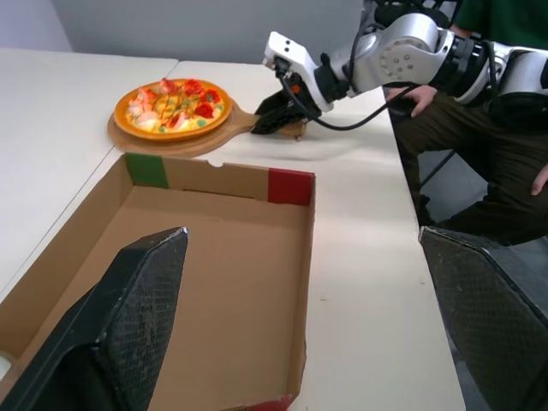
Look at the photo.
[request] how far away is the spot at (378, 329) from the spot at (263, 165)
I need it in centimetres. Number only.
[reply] 25.0
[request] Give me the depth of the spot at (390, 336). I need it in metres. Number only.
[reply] 0.297
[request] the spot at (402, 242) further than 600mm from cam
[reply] no
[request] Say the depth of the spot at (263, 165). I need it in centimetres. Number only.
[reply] 45.6
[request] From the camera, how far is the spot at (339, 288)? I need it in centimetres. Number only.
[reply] 32.5
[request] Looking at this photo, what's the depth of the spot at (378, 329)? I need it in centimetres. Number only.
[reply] 30.0
